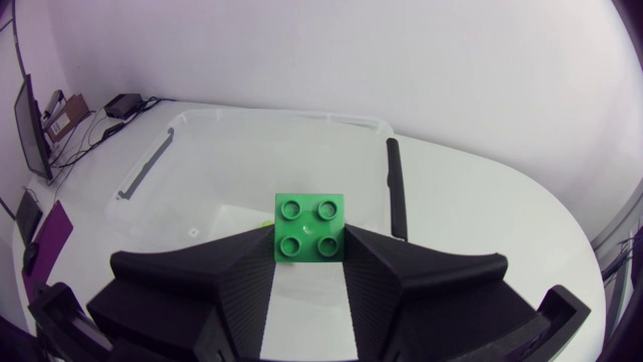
### At which pixel can you see the green four-stud brick, and how far away, in centimeters? Don't guess: give "skip" if it isn't shown.
(308, 226), 9.7 cm

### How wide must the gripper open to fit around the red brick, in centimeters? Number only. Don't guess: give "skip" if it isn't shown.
skip

